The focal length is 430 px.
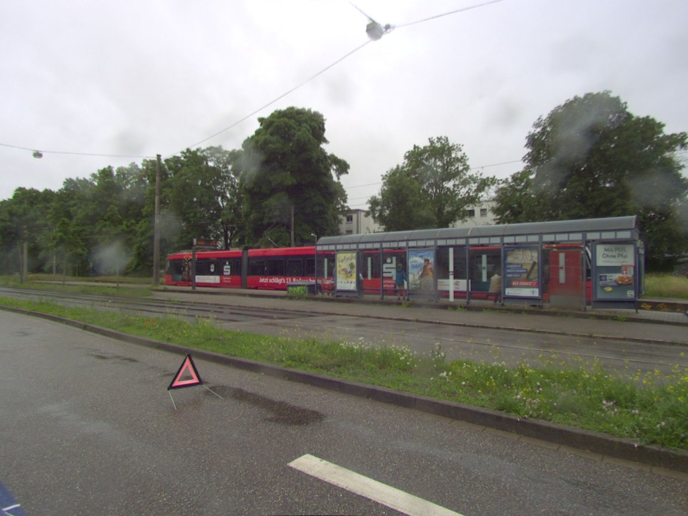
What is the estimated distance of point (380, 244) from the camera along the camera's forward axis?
63.6ft

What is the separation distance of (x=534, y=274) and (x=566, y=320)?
7.23 feet

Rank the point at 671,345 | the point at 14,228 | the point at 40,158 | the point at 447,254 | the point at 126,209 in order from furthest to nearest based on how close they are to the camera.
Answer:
the point at 126,209 → the point at 14,228 → the point at 40,158 → the point at 447,254 → the point at 671,345

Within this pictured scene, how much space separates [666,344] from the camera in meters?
10.5

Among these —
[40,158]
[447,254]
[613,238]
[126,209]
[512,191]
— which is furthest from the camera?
[126,209]

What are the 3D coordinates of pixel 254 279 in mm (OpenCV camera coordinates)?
(-6905, 1610, 32740)

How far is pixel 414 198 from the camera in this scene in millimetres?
51837

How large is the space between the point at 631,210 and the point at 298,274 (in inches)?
1169

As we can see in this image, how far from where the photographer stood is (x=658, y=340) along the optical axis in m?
10.7

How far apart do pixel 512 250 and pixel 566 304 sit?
2.48 metres

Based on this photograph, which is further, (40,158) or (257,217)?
(257,217)

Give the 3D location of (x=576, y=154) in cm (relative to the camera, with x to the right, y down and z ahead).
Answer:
(2141, -927, 4108)

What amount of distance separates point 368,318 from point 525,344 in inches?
219

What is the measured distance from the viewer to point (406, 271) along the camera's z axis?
18.4m

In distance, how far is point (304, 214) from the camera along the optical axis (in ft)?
155

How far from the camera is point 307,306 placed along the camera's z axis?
1937 centimetres

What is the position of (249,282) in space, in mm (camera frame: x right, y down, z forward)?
(-7422, 1837, 33132)

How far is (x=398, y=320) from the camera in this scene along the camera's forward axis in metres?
14.9

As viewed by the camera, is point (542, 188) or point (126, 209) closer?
point (542, 188)

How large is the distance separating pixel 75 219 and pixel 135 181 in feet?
43.8

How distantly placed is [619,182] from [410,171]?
27.0 meters

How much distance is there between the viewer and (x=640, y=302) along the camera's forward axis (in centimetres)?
1435
